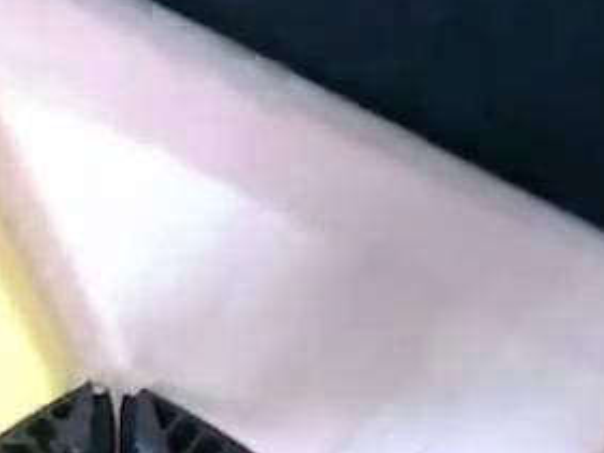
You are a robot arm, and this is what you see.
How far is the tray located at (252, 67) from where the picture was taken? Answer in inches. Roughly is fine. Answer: 4 in
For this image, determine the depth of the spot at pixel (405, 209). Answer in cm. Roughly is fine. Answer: 11 cm
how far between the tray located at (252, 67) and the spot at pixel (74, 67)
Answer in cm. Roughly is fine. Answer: 2 cm
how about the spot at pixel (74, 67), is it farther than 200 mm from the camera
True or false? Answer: False
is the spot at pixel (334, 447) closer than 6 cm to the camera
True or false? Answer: False
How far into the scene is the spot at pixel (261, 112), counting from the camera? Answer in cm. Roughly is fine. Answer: 11 cm
